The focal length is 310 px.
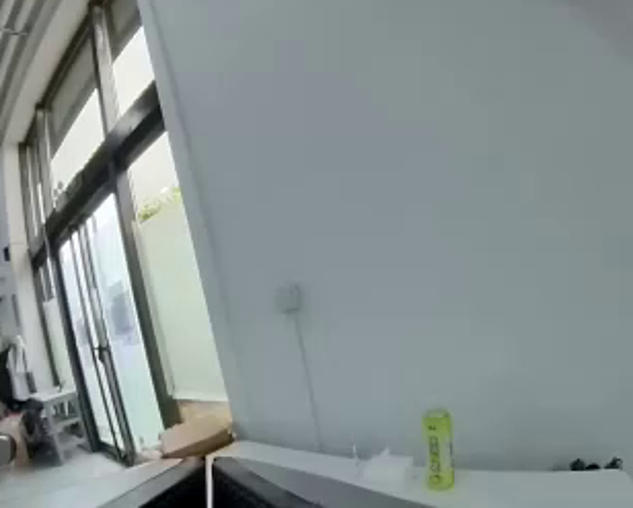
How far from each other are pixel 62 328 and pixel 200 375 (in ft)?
6.656

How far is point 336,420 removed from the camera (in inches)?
37.33

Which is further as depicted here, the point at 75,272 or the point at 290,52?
the point at 75,272

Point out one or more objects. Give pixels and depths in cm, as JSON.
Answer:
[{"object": "yellow-green bottle", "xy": [436, 449], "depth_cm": 59.3}]

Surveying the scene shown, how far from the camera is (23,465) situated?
5.747ft

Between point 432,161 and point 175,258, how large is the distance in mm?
1490

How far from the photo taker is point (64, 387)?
2.428 meters

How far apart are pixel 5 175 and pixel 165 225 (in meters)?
3.686

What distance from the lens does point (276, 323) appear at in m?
1.063

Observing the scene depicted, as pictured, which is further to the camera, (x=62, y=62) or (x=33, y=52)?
(x=62, y=62)

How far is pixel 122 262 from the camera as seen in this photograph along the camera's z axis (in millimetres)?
1995

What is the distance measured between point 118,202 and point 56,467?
2.661 meters

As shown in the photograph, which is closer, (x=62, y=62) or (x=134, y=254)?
(x=134, y=254)

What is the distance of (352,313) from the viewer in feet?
3.132

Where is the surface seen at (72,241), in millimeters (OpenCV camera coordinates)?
(-2298, -195, 2383)

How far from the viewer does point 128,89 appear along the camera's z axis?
6.878ft

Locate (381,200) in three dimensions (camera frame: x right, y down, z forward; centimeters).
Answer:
(18.7, -15.3, 93.5)

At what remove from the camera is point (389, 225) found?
3.021 ft
